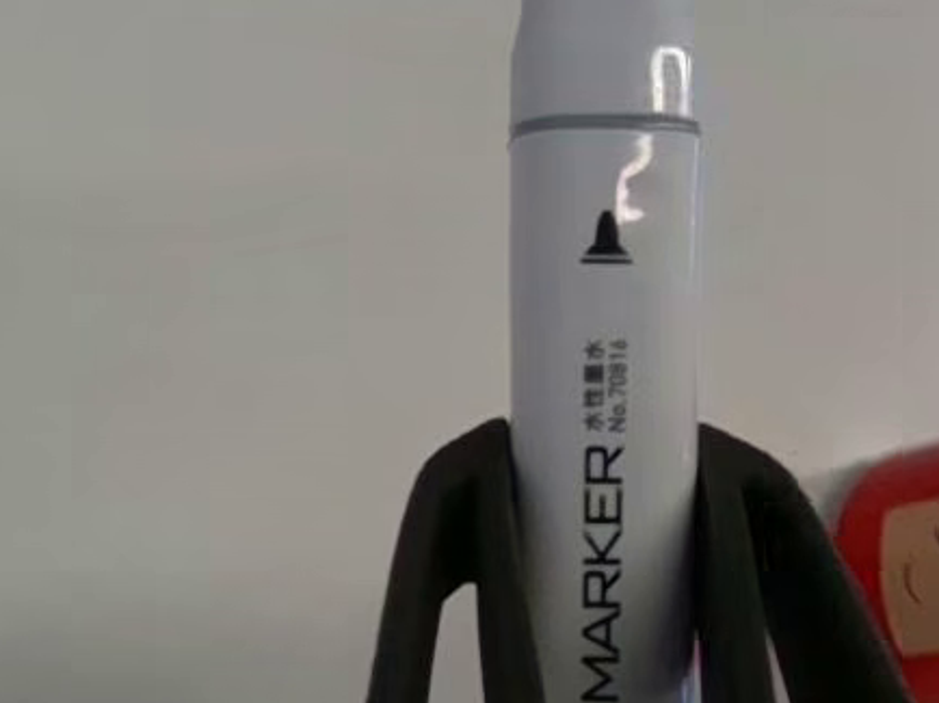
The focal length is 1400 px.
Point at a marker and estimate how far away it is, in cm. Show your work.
Position in the image: (606, 40)
Edges: (514, 442), (695, 441)
Apparent size = sqrt((695 - 514)^2 + (442 - 441)^2) = 181 px
Actual size ≈ 1.5 cm
Depth = focal length * actual size / apparent size = 1400 * 1.5 / 181 = 11.6 cm
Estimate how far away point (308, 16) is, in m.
0.24
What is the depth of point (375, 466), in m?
0.23
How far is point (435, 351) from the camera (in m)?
0.24
